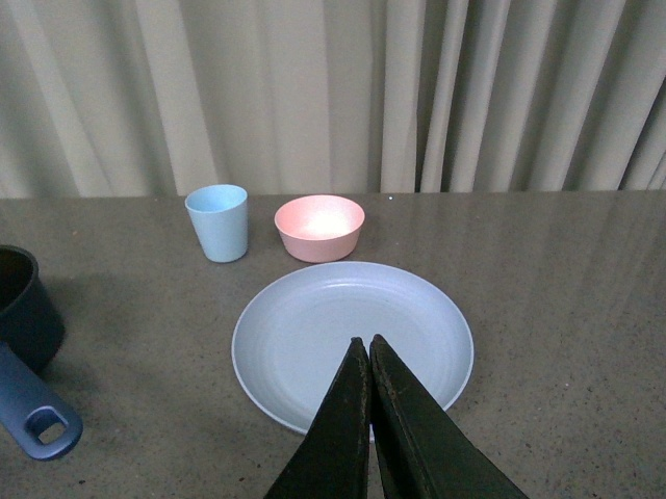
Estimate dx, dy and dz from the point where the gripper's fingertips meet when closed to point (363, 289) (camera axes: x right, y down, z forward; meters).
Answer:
(0.027, 0.018, 0.375)

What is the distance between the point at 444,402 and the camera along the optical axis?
0.330 metres

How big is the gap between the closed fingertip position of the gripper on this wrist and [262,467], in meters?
0.264

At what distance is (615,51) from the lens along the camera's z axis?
600mm

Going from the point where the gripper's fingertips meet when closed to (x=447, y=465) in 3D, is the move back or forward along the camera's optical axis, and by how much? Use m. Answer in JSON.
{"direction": "back", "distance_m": 0.039}

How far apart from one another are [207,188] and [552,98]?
54.7 centimetres

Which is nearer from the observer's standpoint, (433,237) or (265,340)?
(265,340)

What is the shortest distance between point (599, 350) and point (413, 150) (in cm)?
39.4

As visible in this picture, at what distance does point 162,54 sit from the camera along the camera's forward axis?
0.572m

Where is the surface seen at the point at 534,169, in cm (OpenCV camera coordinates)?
(35.2, -14.8, 72.2)

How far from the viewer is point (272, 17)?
0.551 m

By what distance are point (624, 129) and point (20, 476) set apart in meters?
0.848

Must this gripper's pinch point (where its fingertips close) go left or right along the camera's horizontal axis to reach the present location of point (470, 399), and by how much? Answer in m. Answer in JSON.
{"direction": "right", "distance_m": 0.113}

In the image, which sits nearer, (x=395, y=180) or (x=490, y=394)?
(x=490, y=394)

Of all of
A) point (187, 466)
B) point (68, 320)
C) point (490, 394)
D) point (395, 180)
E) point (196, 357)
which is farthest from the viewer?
point (395, 180)

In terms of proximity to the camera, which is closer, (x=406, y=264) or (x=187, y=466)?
(x=187, y=466)

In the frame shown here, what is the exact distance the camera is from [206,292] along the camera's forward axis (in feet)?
1.620

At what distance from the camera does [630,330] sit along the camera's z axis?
43.4cm

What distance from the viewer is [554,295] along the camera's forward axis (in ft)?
1.581

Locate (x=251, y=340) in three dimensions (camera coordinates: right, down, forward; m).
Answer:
(-0.079, 0.083, 0.400)

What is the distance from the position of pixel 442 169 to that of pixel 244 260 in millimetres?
381

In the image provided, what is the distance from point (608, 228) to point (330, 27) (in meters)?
0.497

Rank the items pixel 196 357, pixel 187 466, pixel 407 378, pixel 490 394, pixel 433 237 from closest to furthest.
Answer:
1. pixel 407 378
2. pixel 187 466
3. pixel 490 394
4. pixel 196 357
5. pixel 433 237

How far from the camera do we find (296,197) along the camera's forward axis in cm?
71.0

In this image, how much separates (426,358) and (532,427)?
0.341 feet

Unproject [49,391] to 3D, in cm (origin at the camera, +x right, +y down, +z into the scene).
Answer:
(-18.6, 9.0, 26.8)

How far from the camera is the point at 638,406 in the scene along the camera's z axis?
14.00 inches
